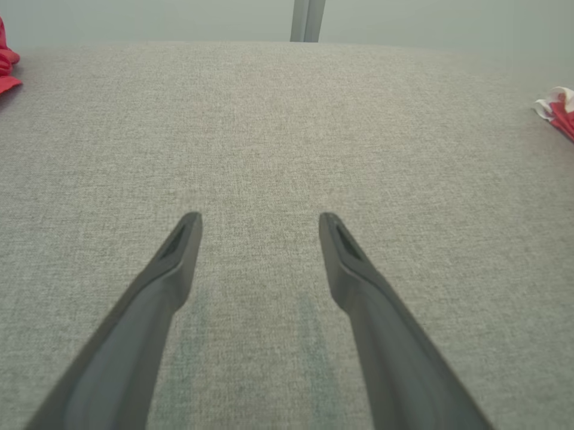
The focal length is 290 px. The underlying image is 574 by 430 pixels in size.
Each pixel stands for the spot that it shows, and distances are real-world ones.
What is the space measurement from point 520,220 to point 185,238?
0.19m

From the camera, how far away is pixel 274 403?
0.375ft

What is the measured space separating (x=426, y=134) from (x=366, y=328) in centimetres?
19.6

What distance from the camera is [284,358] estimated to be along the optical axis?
0.404 ft

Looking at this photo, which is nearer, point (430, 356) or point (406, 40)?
point (430, 356)

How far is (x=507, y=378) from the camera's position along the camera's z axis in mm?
134

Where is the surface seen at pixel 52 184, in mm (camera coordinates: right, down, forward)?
(-139, -18, 155)

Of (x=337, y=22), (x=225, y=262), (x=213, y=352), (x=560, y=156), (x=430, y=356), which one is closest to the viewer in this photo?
(x=430, y=356)

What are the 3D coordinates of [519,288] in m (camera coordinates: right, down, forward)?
(0.116, 0.037, 0.157)

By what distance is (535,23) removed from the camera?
741 millimetres

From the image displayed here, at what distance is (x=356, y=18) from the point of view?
2.171 feet

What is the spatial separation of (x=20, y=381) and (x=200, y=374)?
2.80 inches

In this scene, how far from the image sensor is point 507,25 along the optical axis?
0.73m

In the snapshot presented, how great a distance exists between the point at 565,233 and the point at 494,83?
20.1 centimetres

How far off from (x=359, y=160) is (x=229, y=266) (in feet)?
0.37

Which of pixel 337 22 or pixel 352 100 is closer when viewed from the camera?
pixel 352 100

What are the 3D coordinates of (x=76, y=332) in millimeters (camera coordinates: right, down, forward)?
(-89, 50, 114)

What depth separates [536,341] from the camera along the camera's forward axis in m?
0.14

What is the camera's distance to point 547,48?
79.7 cm

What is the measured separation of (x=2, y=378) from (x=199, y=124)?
0.18 m

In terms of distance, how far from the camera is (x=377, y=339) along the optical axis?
0.07m

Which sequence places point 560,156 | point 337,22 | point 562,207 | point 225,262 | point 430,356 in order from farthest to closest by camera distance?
point 337,22, point 560,156, point 562,207, point 225,262, point 430,356

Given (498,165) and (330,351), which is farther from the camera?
(498,165)
